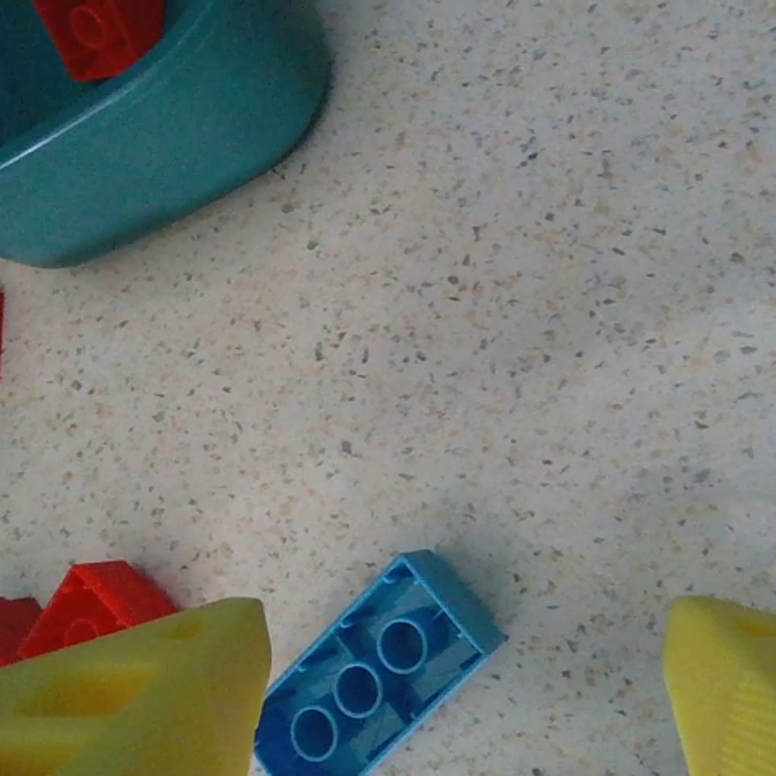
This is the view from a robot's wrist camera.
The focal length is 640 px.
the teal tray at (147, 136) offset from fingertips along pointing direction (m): 0.113
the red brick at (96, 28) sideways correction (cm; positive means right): -13.3
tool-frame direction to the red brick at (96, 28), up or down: up
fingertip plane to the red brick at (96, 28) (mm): 195
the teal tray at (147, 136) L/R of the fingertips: left
